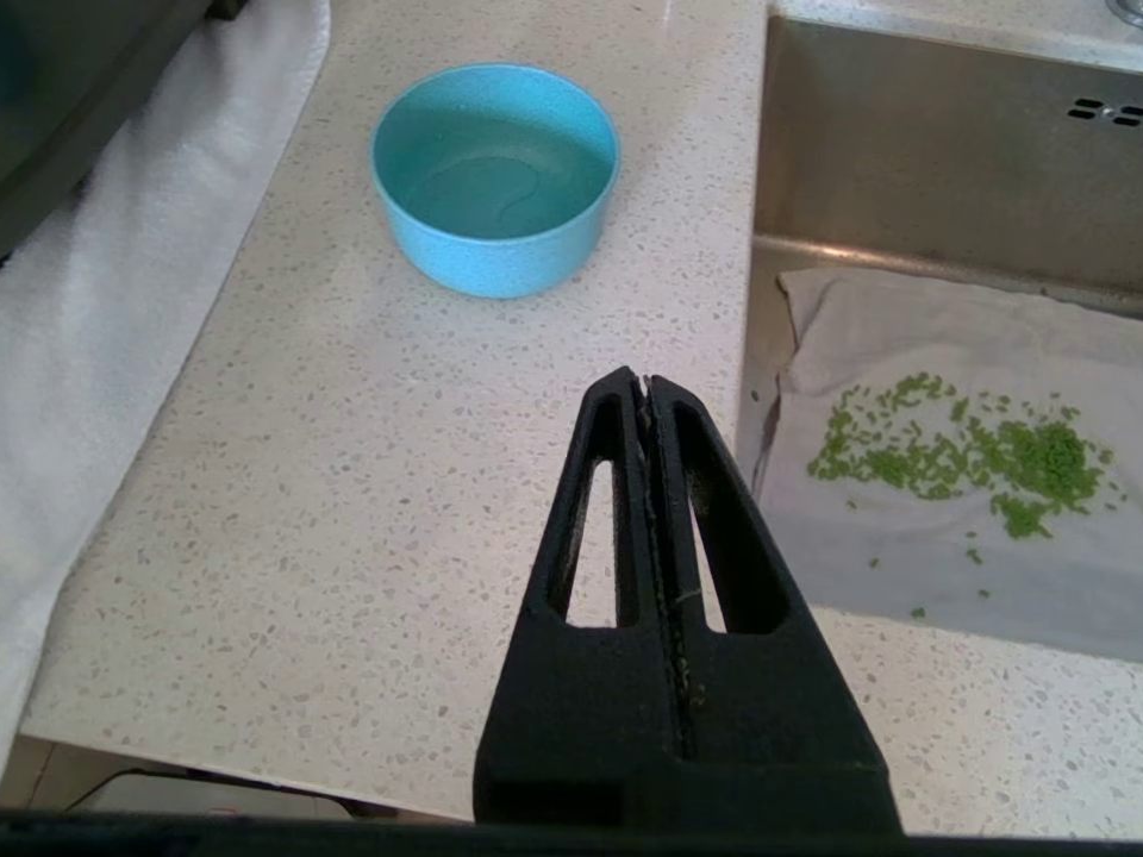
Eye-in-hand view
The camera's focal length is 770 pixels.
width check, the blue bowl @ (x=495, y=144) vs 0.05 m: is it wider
yes
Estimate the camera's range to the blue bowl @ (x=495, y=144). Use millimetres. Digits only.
398
